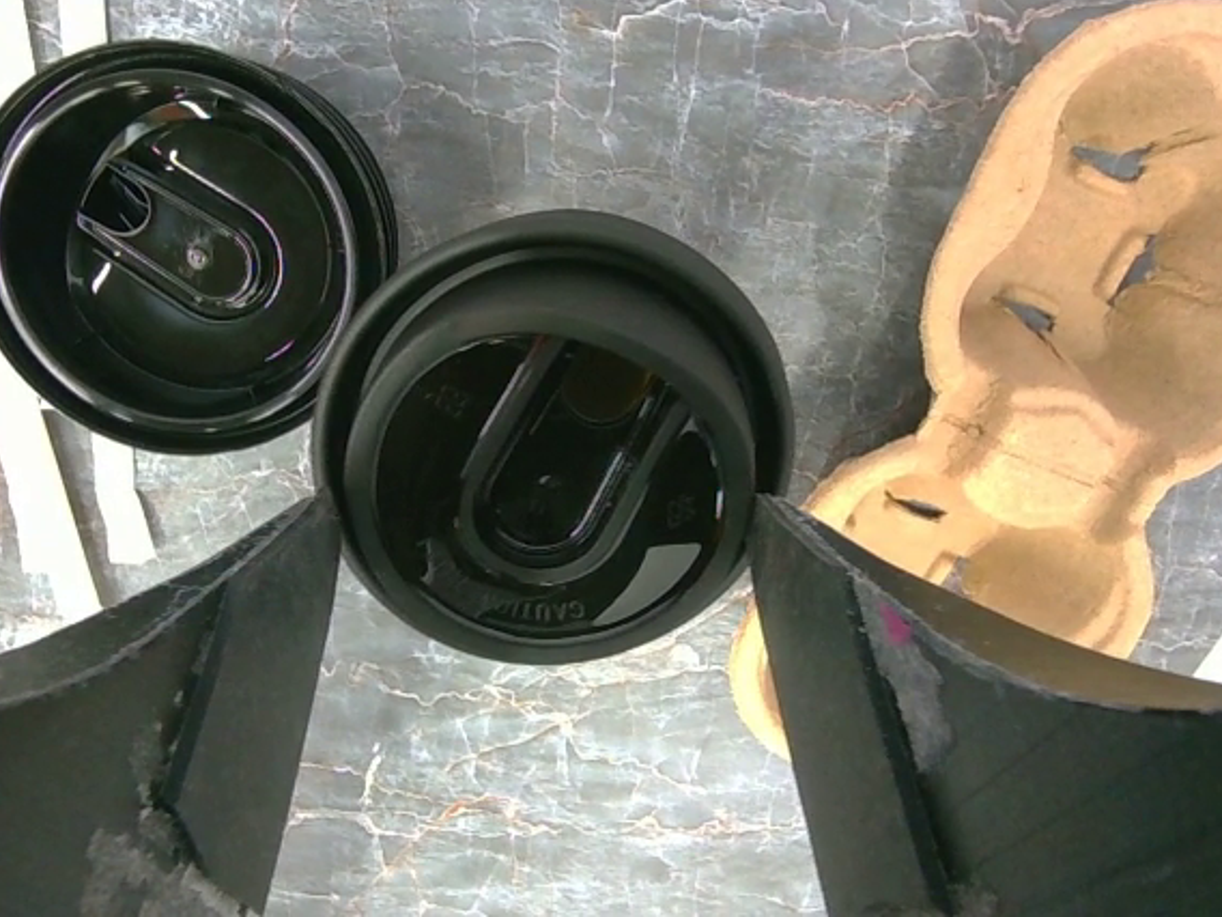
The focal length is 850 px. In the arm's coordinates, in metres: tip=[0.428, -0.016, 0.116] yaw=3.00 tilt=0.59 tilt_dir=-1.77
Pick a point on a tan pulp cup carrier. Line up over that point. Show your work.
Tan pulp cup carrier: pixel (1085, 291)
Spot straight below the gripper: (542, 515)
Error right in the image ≈ 0.160 m
Error up in the image ≈ 0.026 m
Image right, in the arm's axes = (cos(yaw), sin(yaw)) = (cos(3.00), sin(3.00)) = (-0.990, 0.141)
Image up, in the arm's axes = (-sin(yaw), cos(yaw)) = (-0.141, -0.990)
Move = error right × image right + error up × image up = 0.160 × (-0.990, 0.141) + 0.026 × (-0.141, -0.990) = (-0.162, -0.003) m
New position = tip + move = (0.428, -0.016) + (-0.162, -0.003) = (0.266, -0.019) m
Length of the move = √((-0.162)² + (-0.003)²) = 0.162 m
Lined up before the move (within 0.02 m)? 0.162 ≥ 0.02, so no
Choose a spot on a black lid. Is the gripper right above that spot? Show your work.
Black lid: pixel (177, 222)
Spot straight below the gripper: (542, 515)
Error right in the image ≈ -0.084 m
Error up in the image ≈ 0.049 m
Image right, in the arm's axes = (cos(yaw), sin(yaw)) = (cos(3.00), sin(3.00)) = (-0.990, 0.141)
Image up, in the arm's axes = (-sin(yaw), cos(yaw)) = (-0.141, -0.990)
Move = error right × image right + error up × image up = -0.084 × (-0.990, 0.141) + 0.049 × (-0.141, -0.990) = (0.076, -0.060) m
New position = tip + move = (0.428, -0.016) + (0.076, -0.060) = (0.504, -0.076) m
Length of the move = √(0.076² + (-0.060)²) = 0.097 m
Lined up (within 0.02 m)? 0.097 ≥ 0.02, so no
